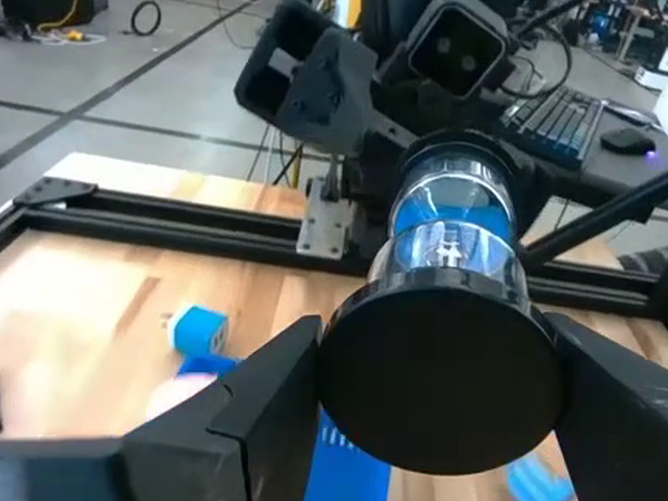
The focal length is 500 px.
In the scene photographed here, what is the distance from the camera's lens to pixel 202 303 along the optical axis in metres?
0.494

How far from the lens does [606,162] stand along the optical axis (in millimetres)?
807

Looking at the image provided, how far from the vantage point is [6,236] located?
20.78 inches

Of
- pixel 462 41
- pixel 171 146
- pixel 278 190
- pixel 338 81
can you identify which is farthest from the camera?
pixel 171 146

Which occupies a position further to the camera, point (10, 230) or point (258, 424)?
point (10, 230)

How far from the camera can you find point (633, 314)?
0.562 metres

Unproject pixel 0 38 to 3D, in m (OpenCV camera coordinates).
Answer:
(-2.234, -1.436, 3.612)

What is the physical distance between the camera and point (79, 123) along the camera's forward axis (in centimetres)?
274.4

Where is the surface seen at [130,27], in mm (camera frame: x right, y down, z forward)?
(-1655, -1838, 4291)

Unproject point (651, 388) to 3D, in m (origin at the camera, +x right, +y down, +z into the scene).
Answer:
(0.045, 0.020, 0.066)

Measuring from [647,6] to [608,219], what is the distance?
15.029ft

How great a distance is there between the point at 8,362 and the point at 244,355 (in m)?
0.175

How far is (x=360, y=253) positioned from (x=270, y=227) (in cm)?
11.3

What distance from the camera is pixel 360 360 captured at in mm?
88

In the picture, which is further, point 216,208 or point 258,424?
point 216,208

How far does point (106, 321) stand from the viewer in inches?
18.04

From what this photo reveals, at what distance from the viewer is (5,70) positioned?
3.155 m

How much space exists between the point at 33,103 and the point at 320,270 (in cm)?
291.9

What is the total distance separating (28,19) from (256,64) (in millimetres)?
4303

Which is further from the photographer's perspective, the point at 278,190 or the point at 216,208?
the point at 278,190

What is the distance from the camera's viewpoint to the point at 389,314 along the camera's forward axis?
8.3 centimetres

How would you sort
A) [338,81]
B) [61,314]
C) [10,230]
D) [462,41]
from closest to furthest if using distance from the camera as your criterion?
[338,81] < [462,41] < [61,314] < [10,230]

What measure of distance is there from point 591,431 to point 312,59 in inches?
8.49
